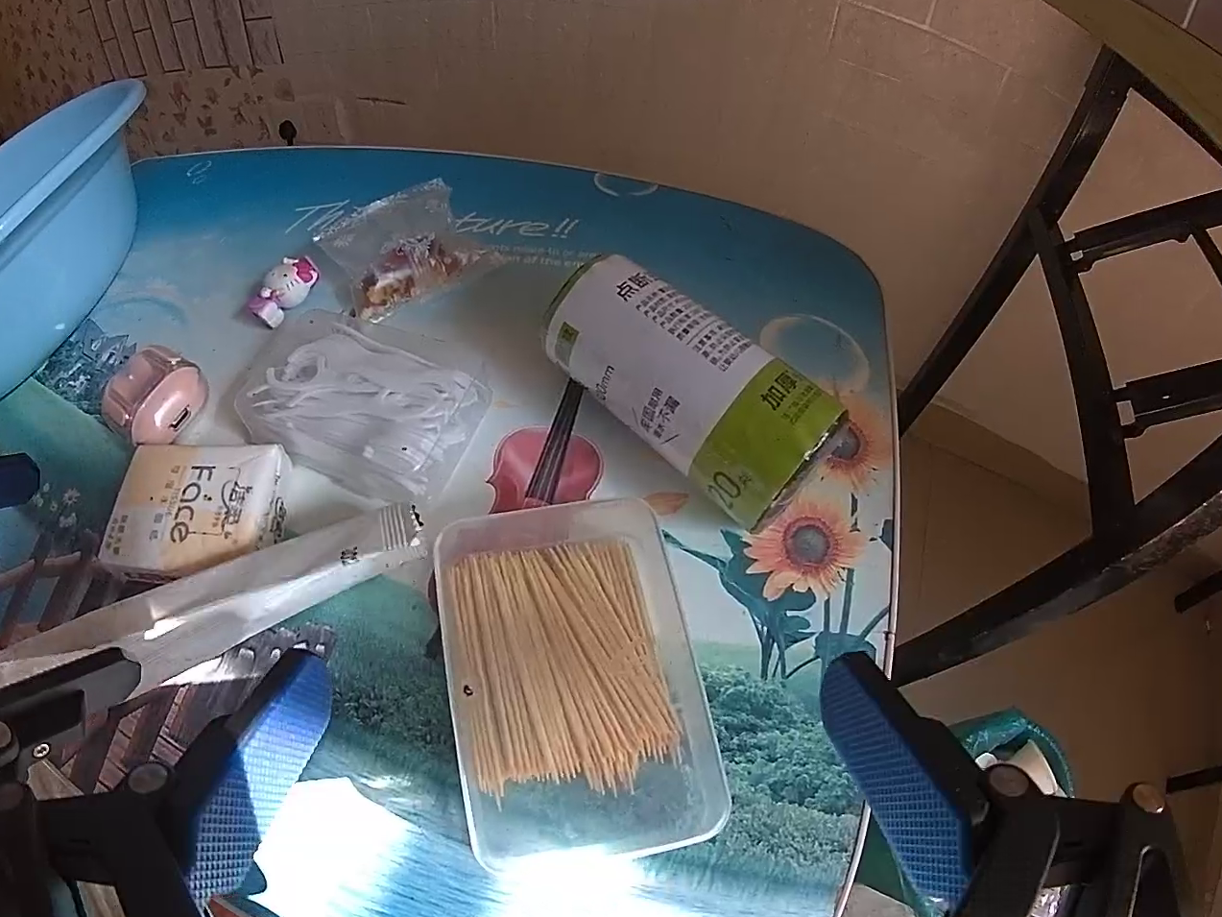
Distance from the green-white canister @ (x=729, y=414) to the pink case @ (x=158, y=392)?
7.9 in.

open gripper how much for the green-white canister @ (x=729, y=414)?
1.7 in.

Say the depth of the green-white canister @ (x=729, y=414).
6.2 in.

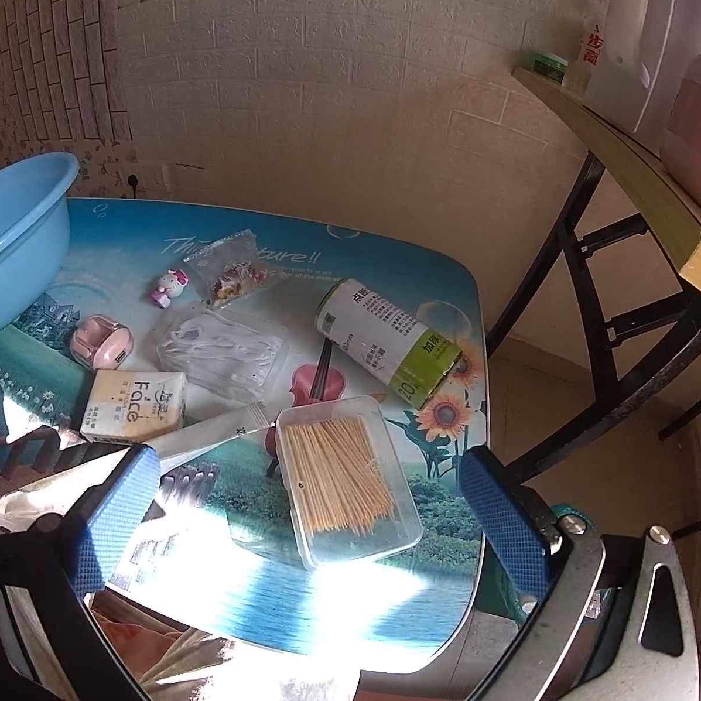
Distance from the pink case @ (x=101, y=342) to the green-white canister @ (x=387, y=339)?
7.6 in.

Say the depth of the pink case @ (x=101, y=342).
8.7 in.

